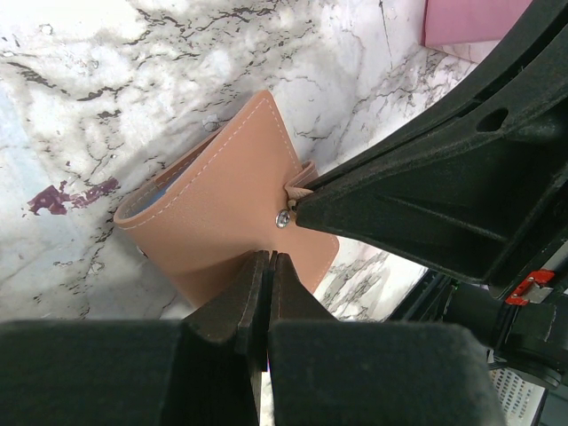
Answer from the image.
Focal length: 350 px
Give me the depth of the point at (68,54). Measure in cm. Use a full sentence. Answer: The z-distance from the camera to the point at (68,54) is 9.7 cm.
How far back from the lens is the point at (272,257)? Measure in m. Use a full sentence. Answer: From the lens, the point at (272,257) is about 0.136 m away.
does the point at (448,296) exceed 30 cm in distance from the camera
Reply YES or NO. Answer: YES
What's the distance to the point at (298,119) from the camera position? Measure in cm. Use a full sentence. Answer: The depth of the point at (298,119) is 17.0 cm.
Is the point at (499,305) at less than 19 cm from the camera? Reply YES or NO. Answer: NO
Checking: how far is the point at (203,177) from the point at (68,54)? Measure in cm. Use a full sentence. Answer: The vector from the point at (203,177) to the point at (68,54) has a length of 5.1 cm.
